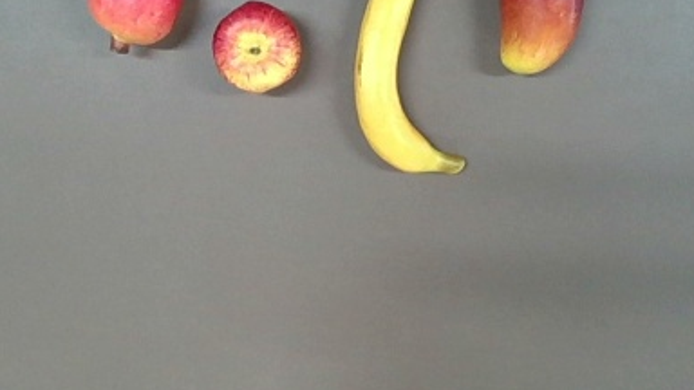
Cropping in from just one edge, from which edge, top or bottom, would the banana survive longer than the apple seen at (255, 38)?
top
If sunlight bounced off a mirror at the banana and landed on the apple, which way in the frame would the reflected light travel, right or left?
left
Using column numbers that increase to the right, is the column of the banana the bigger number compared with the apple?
yes
